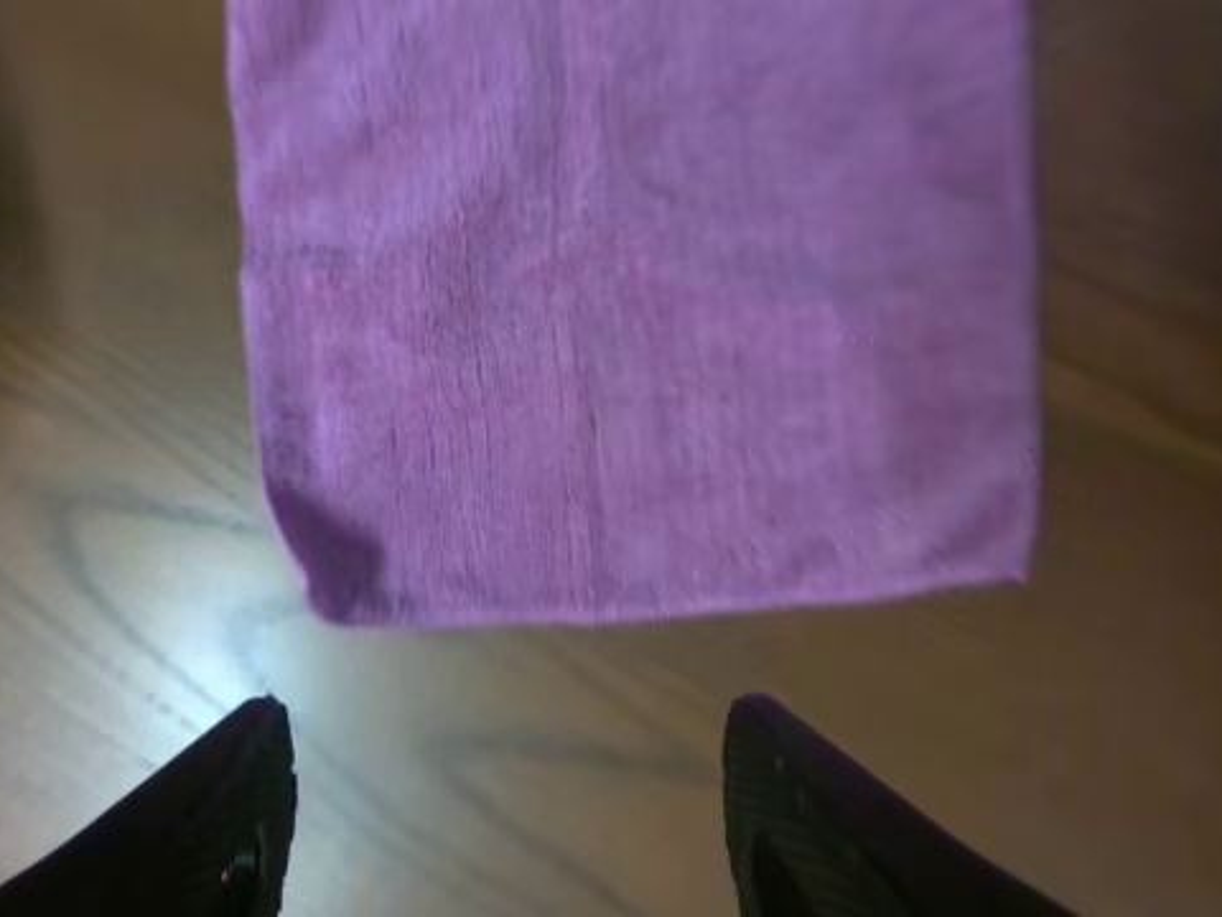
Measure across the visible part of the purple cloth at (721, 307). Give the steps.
Real span: about 29.9 cm
Endpoints: (249, 314), (1030, 303)
Apparent span = sqrt((1030 - 249)^2 + (314 - 303)^2) = 781 px
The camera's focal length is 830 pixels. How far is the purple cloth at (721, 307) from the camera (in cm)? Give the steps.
Depth = focal length * real span / apparent span = 830 * 29.9 / 781 = 31.8 cm
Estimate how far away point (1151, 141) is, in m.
0.30
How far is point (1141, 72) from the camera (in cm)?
29.8
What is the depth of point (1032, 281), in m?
0.30
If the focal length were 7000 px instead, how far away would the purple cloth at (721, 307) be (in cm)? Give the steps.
Depth = focal length * real span / apparent span = 7000 * 29.9 / 781 = 268.0 cm
